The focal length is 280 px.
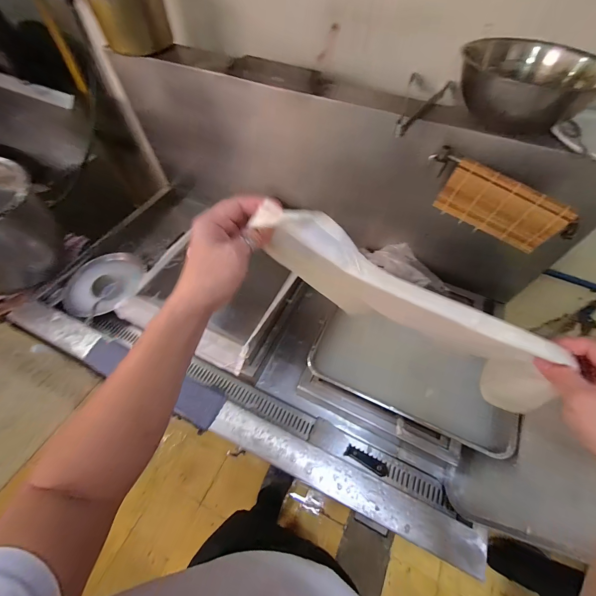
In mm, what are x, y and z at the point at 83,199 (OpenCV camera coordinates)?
(-1000, -461, 1328)

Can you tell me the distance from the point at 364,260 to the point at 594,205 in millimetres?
722

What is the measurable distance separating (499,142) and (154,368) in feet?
3.169

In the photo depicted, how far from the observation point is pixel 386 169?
3.279 ft

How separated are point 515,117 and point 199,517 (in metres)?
1.754

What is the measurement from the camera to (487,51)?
58.9 centimetres

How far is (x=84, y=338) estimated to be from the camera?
0.830 m

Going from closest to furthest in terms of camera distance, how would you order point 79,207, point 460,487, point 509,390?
1. point 509,390
2. point 460,487
3. point 79,207

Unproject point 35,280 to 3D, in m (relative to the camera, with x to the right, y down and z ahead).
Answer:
(-0.860, -0.056, 0.931)

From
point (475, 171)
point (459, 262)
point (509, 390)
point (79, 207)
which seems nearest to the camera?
point (509, 390)

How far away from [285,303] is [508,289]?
71.5 cm

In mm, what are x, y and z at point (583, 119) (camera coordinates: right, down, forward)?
(644, -401, 628)

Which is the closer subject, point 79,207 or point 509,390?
point 509,390

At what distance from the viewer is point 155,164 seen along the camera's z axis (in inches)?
48.85

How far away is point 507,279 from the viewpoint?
88.8 centimetres

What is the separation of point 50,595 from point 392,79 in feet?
4.761

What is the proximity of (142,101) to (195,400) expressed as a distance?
1.186 m

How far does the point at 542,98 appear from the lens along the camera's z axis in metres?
0.524

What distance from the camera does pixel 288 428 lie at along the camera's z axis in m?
0.762

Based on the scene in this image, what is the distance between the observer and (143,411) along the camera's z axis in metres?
0.322

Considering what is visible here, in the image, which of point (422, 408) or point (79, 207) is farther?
point (79, 207)

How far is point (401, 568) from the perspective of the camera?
1.217m

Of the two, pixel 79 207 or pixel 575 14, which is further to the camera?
pixel 79 207
